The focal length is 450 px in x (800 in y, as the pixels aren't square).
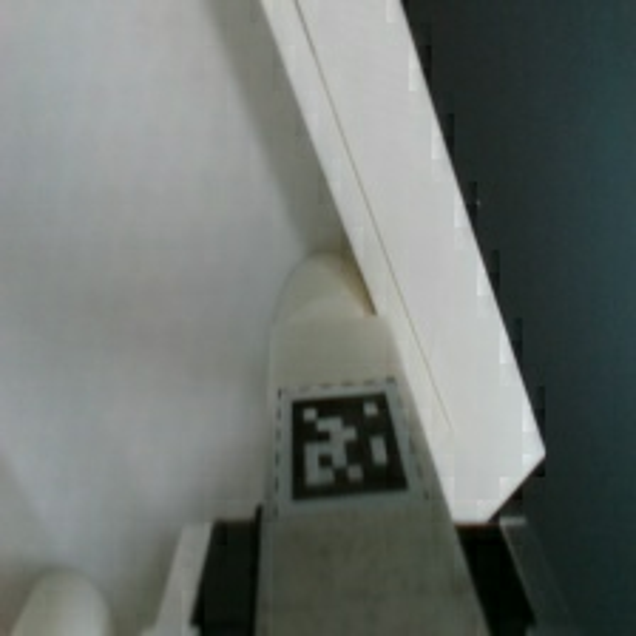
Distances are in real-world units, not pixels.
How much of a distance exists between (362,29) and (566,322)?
0.10 metres

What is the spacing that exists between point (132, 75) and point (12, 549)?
0.352 ft

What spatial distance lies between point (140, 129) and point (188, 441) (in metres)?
0.06

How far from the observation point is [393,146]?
116 millimetres

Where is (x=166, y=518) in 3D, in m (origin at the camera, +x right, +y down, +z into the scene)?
(-0.056, 0.041, 0.162)

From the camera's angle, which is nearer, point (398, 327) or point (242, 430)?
point (398, 327)

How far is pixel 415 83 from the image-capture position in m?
0.11

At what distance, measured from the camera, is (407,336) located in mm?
125

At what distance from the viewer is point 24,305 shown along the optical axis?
147mm

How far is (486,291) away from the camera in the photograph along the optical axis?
0.407 ft

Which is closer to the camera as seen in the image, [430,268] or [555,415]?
[430,268]

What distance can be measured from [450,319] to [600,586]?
0.349ft

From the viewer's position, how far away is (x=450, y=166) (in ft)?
0.39

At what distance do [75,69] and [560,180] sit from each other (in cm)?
15.3

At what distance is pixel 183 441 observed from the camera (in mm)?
157

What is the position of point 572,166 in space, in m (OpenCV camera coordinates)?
(0.081, -0.027, 0.146)

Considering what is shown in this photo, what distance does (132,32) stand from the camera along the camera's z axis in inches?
5.23

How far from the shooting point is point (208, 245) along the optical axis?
0.14 m

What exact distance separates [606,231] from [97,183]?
16.5 centimetres

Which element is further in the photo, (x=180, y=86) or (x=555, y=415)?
(x=555, y=415)

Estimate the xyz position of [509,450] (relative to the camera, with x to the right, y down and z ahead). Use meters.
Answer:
(0.055, 0.023, 0.133)
